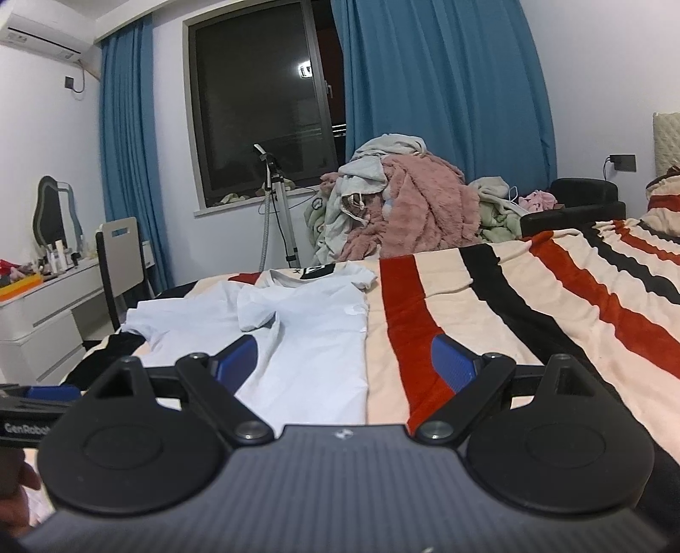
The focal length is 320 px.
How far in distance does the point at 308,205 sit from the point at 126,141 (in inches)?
55.45

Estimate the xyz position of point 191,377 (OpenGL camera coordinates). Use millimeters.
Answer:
(-43, -31, -76)

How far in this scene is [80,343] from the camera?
39.50 inches

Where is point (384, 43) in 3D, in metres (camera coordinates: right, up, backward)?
(0.232, 1.352, -1.574)

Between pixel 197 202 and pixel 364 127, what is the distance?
1.171 metres

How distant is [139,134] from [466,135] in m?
2.132

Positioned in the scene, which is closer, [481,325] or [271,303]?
[481,325]

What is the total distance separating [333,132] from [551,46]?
1605 mm

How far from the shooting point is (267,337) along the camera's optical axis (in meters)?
0.498

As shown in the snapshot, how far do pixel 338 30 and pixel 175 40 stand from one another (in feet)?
3.866

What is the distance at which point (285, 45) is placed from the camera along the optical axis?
5.684 ft

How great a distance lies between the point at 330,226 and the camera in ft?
4.871

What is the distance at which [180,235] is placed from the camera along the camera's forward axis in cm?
194.1

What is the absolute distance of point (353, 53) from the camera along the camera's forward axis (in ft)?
5.202

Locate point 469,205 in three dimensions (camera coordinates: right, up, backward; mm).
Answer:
(551, 264, -1323)

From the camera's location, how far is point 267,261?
181.7cm

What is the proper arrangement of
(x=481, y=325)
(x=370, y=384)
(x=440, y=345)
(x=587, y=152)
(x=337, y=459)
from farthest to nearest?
(x=587, y=152)
(x=481, y=325)
(x=370, y=384)
(x=440, y=345)
(x=337, y=459)

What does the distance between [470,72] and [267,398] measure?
2043mm

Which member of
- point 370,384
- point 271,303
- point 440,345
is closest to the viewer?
point 440,345

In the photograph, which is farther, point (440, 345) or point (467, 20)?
point (467, 20)

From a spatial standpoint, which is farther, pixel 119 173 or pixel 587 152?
pixel 119 173

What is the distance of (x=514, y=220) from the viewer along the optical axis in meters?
1.302

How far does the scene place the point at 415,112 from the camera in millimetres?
1700
